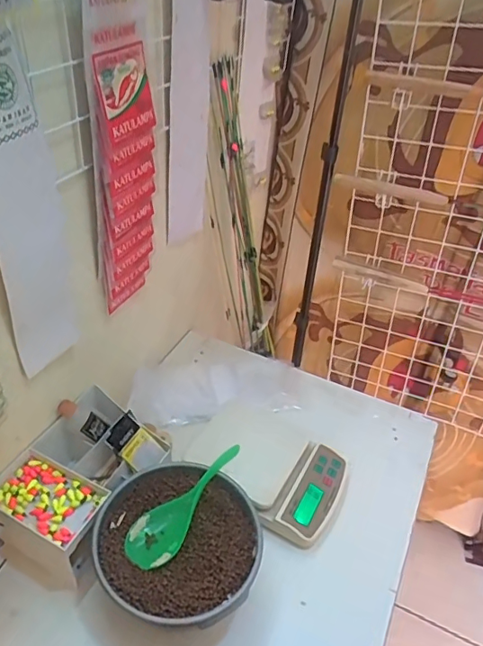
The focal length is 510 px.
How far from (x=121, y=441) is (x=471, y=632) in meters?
1.071

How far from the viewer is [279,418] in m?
0.865

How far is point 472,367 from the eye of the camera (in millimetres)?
1122

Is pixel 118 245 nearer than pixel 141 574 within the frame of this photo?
No

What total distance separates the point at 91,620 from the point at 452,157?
2.933 feet

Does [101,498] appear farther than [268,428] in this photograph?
No

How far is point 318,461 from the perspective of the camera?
77.8cm

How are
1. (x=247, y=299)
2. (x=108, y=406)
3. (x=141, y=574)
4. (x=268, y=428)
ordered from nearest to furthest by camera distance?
(x=141, y=574)
(x=108, y=406)
(x=268, y=428)
(x=247, y=299)

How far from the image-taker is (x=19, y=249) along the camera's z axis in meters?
0.631

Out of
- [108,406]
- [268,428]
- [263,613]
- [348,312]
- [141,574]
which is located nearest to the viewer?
[141,574]

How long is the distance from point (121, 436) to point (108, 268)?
9.92 inches

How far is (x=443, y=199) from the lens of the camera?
888 millimetres

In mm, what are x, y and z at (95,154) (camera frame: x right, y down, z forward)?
(-174, -200, 599)

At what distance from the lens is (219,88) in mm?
806

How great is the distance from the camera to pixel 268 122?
0.974 m

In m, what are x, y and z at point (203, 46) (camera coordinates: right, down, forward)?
(-0.055, -0.400, 0.738)

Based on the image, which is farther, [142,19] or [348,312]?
[348,312]

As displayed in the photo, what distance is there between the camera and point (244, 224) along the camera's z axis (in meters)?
0.951

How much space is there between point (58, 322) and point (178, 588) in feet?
1.228

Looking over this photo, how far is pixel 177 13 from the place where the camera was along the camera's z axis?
66.0 cm

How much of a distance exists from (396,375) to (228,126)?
0.683 metres

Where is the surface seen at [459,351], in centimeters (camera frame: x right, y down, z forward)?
(45.6, 6.1, 110.6)

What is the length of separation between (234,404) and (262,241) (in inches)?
21.27
